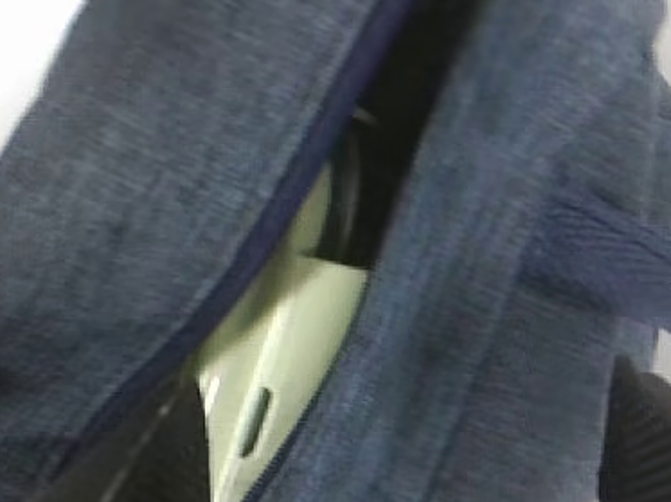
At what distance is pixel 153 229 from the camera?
0.567 feet

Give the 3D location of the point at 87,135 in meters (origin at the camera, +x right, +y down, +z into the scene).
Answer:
(-0.047, -0.022, 0.173)

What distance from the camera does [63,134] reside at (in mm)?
174

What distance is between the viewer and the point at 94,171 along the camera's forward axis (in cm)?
17.3

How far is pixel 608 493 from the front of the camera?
0.115 metres

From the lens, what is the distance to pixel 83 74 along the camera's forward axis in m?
0.173

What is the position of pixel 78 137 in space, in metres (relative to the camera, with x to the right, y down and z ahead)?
(-0.048, -0.021, 0.173)

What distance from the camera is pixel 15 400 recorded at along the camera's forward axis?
188mm

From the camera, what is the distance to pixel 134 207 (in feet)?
0.567

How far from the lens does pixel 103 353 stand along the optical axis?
18.3 centimetres

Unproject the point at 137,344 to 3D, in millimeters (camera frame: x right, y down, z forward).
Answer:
(-39, 19, 181)

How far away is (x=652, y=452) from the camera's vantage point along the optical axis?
0.099 metres
